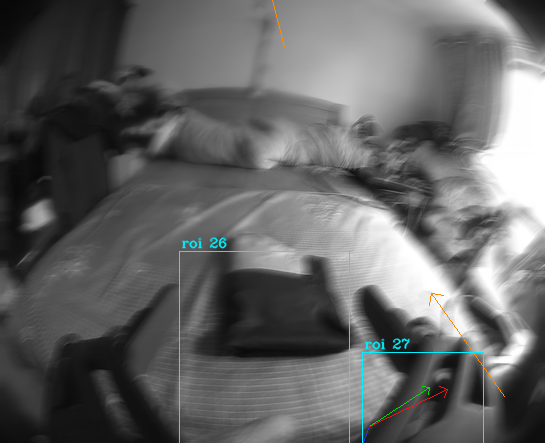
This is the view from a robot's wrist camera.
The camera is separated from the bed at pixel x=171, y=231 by 67 centimetres.
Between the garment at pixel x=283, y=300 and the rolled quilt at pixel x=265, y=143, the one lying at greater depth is the rolled quilt.
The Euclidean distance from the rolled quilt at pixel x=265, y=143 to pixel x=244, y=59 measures 104 centimetres.
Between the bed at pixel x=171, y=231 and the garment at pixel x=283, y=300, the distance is 46 centimetres.
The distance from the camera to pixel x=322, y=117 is 178 centimetres.
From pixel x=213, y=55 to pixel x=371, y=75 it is 155 centimetres.
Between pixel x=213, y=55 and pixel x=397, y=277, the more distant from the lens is pixel x=213, y=55.
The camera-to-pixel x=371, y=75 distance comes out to 154 centimetres.
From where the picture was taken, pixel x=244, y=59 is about 146 centimetres away.
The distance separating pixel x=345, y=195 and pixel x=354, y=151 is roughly 48 centimetres.
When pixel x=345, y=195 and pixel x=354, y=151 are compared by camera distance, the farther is pixel x=354, y=151.
